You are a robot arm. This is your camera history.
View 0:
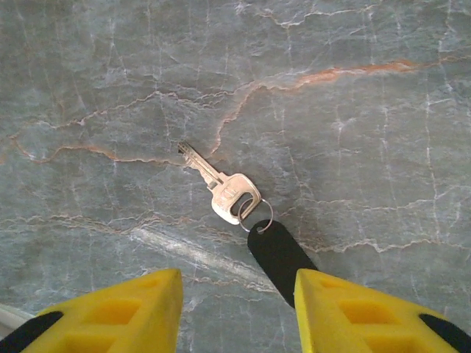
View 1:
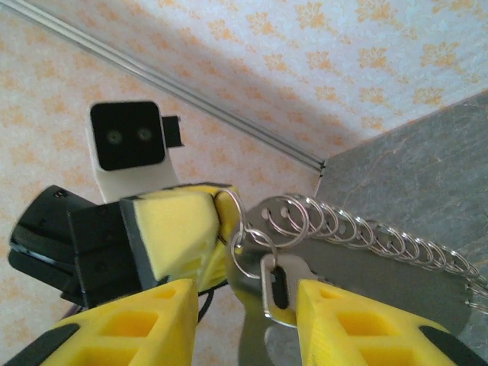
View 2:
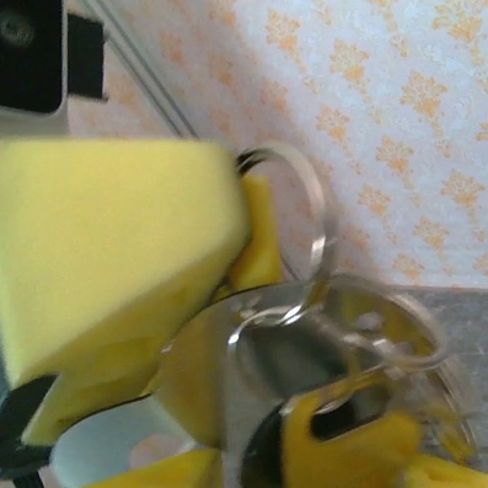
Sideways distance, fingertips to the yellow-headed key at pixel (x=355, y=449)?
Probably 0.3 inches right.
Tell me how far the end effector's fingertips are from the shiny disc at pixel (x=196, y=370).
Around 1.4 inches to the shiny disc at pixel (x=196, y=370).
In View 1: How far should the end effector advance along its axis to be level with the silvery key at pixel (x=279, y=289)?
Something like 0.4 inches.
